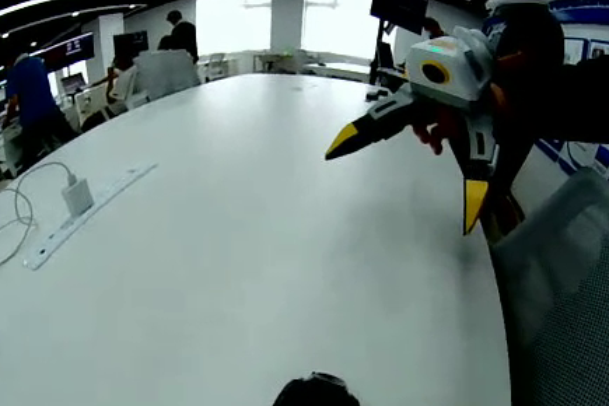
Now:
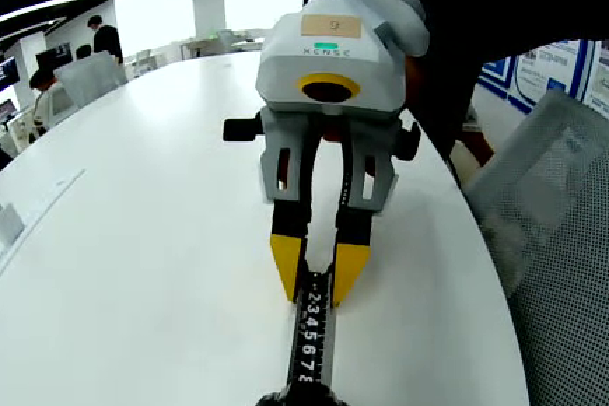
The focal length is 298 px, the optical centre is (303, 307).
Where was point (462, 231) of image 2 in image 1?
[486, 283]
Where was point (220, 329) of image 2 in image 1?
[270, 328]
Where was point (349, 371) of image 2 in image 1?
[368, 380]
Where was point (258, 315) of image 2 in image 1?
[303, 323]
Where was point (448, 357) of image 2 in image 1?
[451, 386]
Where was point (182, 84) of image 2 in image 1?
[255, 99]
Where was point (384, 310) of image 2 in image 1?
[405, 338]
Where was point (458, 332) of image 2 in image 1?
[463, 367]
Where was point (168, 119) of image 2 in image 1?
[241, 133]
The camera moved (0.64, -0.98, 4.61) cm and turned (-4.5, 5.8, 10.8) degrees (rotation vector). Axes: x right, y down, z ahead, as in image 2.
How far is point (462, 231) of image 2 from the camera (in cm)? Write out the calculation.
In image 1: (486, 283)
Lens distortion: too large to triangulate
Depth ~ 27.2 cm
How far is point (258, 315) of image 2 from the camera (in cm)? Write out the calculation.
In image 1: (303, 323)
Lens distortion: small
Corrected for the turn = (303, 323) rotated by (4.5, -5.8, -10.8) degrees = (274, 302)
Shift in x = 274 - 258 = 16 px
Pixels from centre = 274 - 303 = -29 px
Depth = (focal length * move right - pixels from centre * move ahead) / shift = (298 * 0.64 - (-29) * 4.61) / 16 = (190.72 - (-133.69)) / 16 = 324.41 / 16 = 20.3 cm
